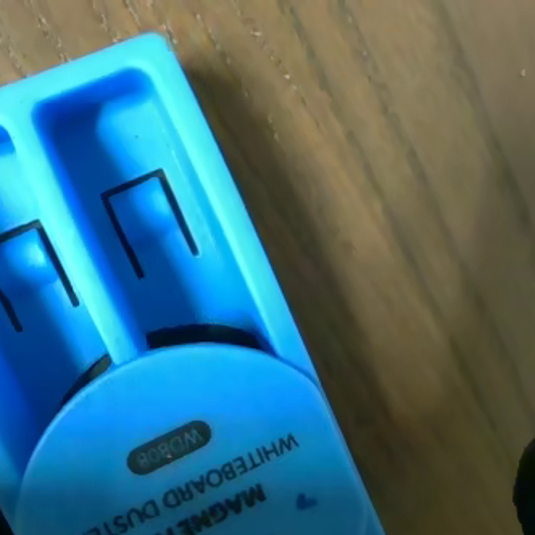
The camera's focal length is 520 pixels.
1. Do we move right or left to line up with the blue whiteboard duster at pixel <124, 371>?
Left
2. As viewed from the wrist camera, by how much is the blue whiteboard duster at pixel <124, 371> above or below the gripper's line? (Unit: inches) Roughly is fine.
1 inch up
